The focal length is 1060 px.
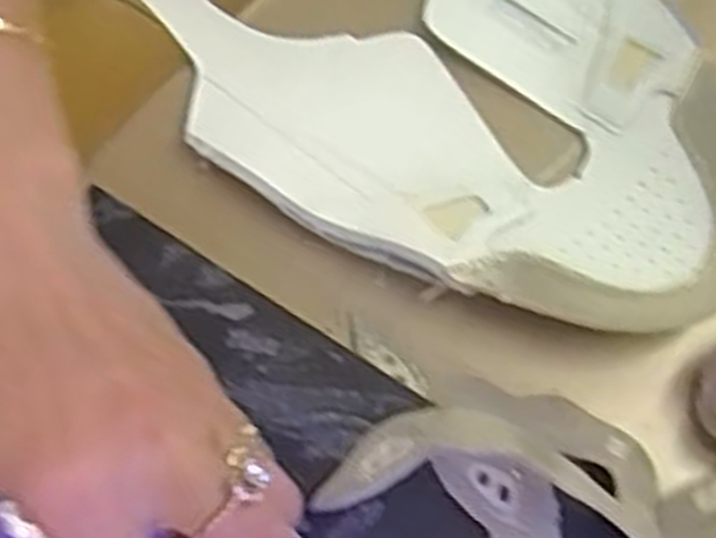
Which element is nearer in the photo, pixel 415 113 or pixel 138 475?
pixel 138 475

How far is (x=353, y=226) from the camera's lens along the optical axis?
351 millimetres

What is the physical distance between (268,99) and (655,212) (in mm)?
143

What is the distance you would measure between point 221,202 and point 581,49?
5.80 inches

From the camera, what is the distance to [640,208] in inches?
14.55

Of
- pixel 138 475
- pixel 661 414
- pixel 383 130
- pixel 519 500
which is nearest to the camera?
pixel 138 475

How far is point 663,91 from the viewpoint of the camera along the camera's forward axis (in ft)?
1.256

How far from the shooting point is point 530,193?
0.368 meters

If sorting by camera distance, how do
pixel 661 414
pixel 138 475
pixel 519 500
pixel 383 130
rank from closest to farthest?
pixel 138 475, pixel 519 500, pixel 661 414, pixel 383 130

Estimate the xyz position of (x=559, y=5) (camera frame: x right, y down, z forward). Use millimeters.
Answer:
(78, -101, 403)

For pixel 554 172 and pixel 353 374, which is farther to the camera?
pixel 554 172

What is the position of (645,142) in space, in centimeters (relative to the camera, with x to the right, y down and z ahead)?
(10.4, -4.6, 37.9)

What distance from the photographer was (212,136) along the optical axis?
366mm

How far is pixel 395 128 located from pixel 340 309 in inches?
2.84

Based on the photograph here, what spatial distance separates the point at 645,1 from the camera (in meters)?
0.399

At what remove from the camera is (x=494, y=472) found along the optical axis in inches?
11.92

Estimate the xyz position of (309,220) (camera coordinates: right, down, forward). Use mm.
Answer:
(-16, -16, 353)

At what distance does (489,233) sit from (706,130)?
92 millimetres

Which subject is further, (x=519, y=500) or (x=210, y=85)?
(x=210, y=85)

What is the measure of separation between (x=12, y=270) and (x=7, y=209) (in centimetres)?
1.8

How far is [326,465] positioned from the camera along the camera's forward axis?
305 millimetres

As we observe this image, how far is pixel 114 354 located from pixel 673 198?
0.207 m

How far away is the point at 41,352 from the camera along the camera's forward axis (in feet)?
0.845
